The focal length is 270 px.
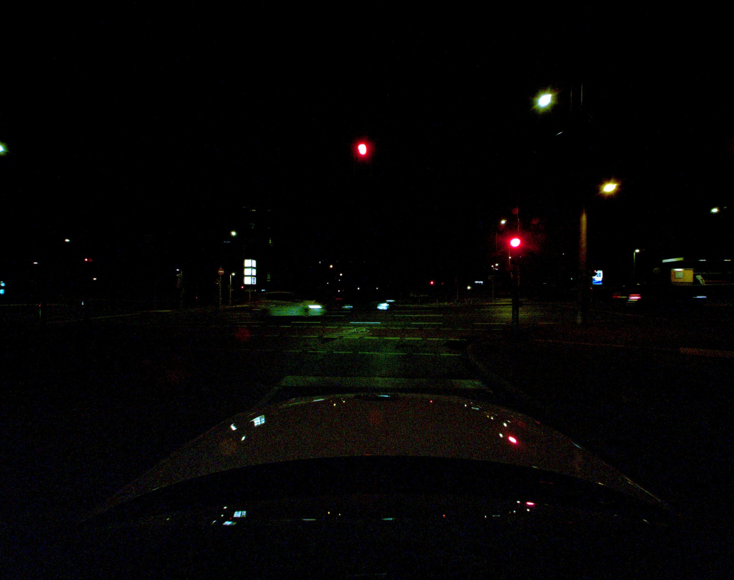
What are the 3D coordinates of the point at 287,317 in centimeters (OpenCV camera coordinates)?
(-506, 172, 1633)

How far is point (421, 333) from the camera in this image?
1008 centimetres

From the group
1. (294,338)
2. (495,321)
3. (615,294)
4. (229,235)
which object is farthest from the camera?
(229,235)

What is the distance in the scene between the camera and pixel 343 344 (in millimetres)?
7891

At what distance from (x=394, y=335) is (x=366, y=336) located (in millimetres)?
1013

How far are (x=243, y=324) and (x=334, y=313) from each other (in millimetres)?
6632

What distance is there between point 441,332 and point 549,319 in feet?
24.0

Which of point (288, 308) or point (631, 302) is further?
point (631, 302)

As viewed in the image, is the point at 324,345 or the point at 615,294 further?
the point at 615,294

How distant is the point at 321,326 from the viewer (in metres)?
12.1

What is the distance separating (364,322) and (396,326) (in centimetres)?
199

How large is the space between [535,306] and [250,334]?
20204 mm

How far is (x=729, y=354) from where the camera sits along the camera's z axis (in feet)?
18.3

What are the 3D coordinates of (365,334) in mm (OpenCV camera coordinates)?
(-245, 1622, 9847)

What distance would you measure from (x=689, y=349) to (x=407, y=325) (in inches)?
333

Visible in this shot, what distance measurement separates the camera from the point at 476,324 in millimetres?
12613

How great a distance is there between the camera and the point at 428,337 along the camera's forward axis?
922cm

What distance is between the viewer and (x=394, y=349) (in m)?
7.39

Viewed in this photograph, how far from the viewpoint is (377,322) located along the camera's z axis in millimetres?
13322

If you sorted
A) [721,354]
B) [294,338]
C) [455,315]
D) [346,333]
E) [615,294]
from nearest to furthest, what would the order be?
[721,354], [294,338], [346,333], [455,315], [615,294]

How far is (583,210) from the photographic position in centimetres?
1132

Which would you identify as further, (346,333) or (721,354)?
(346,333)

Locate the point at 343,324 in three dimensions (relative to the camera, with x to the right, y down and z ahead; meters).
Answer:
(-1.32, 1.66, 12.71)
